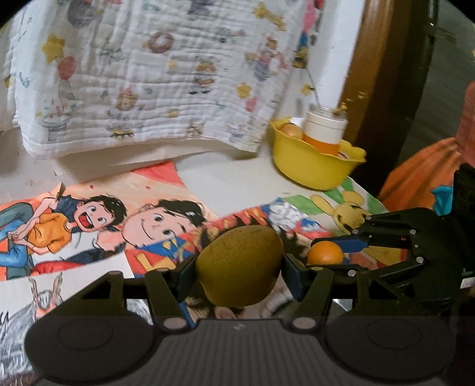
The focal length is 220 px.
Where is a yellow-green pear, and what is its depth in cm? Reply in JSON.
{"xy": [240, 266], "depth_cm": 12.7}
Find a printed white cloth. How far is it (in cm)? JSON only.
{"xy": [166, 89], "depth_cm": 26.9}
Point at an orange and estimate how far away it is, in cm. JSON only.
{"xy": [325, 254], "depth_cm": 18.7}
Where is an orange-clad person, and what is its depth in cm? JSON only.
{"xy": [422, 178], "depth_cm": 51.4}
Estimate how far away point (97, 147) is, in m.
0.227
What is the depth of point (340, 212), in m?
0.397
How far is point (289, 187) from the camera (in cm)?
42.9
